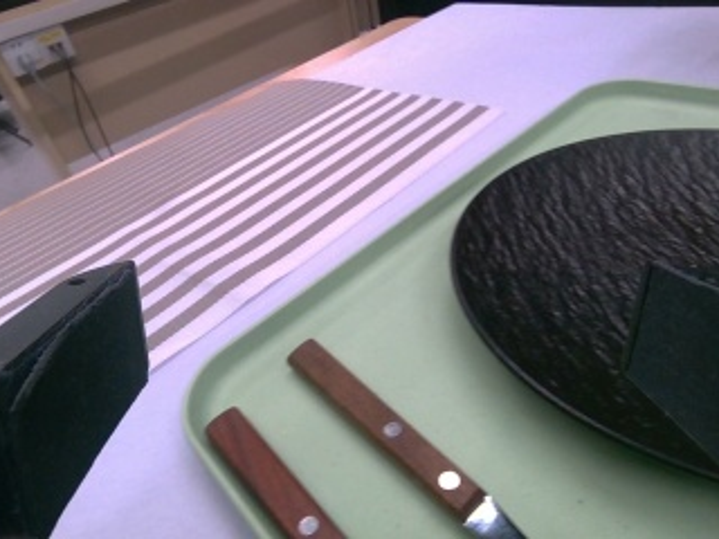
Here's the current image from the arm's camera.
Q1. What's the 3D distance the surface at (531, 120) to the surface at (59, 39)?
A1. 1.427 meters

Q2. Which is closer to the camera if you compare the surface at (272, 387) and the surface at (531, 120)?
A2. the surface at (272, 387)

Q3. Give me the range from the camera to the surface at (59, 39).
A3. 1.292 meters

Q4. Depth reading at the surface at (16, 171)?
A4. 2.403 meters

Q5. What's the camera's distance to the surface at (284, 196)?
A5. 0.344 meters

Q6. what is distance between the surface at (272, 387) and the surface at (75, 158)
A6. 1.513 meters

Q7. What's the depth of the surface at (75, 158) in this frame?
A7. 1.423 meters

